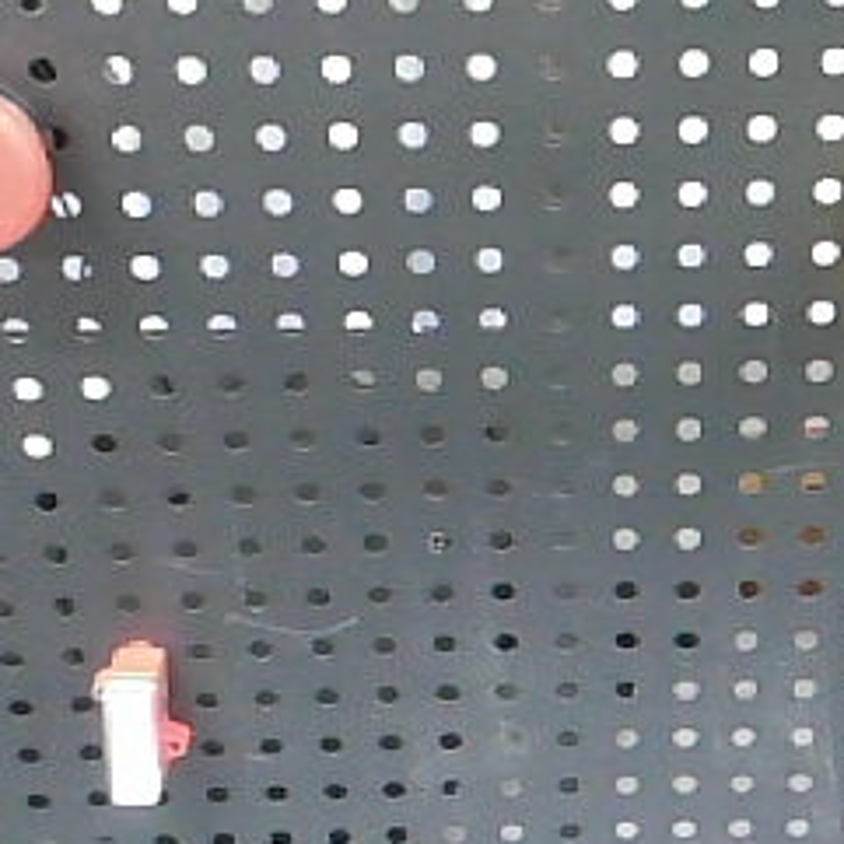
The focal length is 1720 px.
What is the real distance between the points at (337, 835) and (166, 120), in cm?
20.9
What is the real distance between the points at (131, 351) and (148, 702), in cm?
9.4
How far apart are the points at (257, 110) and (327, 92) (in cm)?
1.6
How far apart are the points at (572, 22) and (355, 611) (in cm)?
16.6
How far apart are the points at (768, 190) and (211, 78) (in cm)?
12.8
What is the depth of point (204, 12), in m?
0.373
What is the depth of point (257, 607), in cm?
44.3
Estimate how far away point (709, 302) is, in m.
0.411
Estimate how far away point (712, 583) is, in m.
0.445
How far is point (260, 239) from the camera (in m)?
0.396
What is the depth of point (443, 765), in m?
0.468
